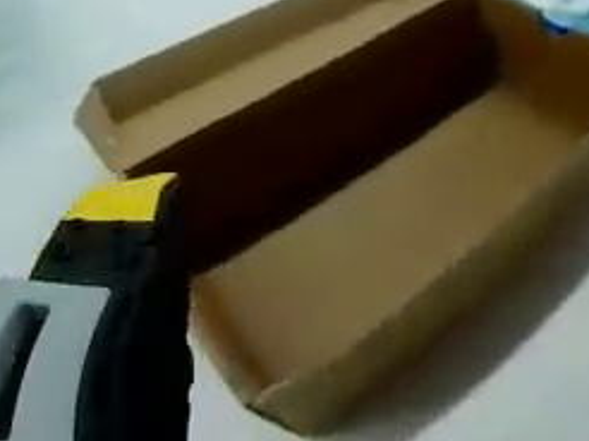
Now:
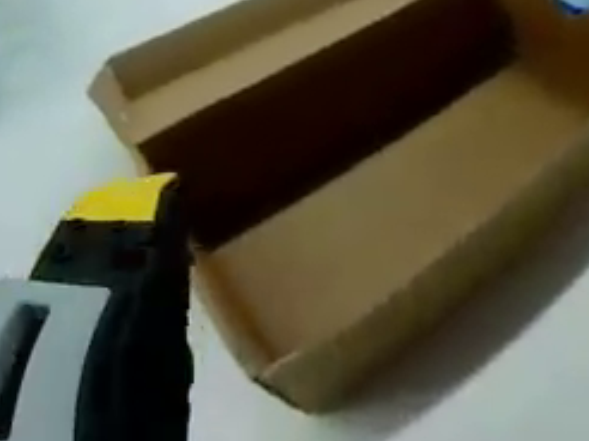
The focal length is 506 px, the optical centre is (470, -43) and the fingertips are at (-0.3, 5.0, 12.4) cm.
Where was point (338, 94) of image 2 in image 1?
[326, 117]
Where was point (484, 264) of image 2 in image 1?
[473, 291]
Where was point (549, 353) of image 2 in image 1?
[541, 372]
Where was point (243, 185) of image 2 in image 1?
[233, 208]
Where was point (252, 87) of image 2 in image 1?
[244, 109]
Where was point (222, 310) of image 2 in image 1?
[214, 336]
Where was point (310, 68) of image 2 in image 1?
[299, 90]
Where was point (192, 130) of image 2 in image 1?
[182, 154]
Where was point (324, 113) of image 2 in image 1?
[312, 136]
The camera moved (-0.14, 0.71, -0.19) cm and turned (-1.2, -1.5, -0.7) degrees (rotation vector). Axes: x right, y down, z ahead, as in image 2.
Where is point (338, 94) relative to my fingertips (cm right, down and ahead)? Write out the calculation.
Same point in image 1: (326, 117)
Lens distortion: too large to triangulate
Depth ≈ 31.9 cm
Right of the camera ≈ -8.8 cm
Down from the camera ≈ 9.1 cm
Offset = (right, down, depth) − fingertips = (-8.8, 9.1, 31.9) − (-0.3, 5.0, 12.4) = (-8.5, 4.1, 19.5) cm
Would the fingertips close on that exact spot? no
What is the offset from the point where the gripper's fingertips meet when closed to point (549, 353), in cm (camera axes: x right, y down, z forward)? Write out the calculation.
Same point in image 1: (541, 372)
Lens distortion: too large to triangulate
Depth ≈ 20.8 cm
Right of the camera ≈ 4.2 cm
Down from the camera ≈ 21.3 cm
Offset = (right, down, depth) − fingertips = (4.2, 21.3, 20.8) − (-0.3, 5.0, 12.4) = (4.5, 16.3, 8.4) cm
Would the fingertips close on that exact spot? no
